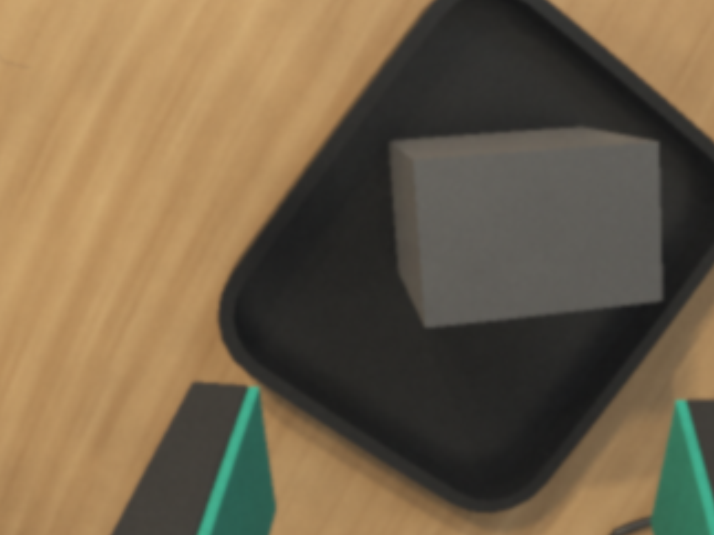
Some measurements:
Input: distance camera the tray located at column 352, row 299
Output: approx. 0.279 metres
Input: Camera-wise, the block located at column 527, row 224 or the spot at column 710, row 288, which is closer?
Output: the block located at column 527, row 224
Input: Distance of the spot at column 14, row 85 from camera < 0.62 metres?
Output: yes
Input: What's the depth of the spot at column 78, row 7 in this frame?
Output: approx. 0.258 metres
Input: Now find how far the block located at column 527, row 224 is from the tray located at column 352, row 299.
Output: approx. 0.082 metres
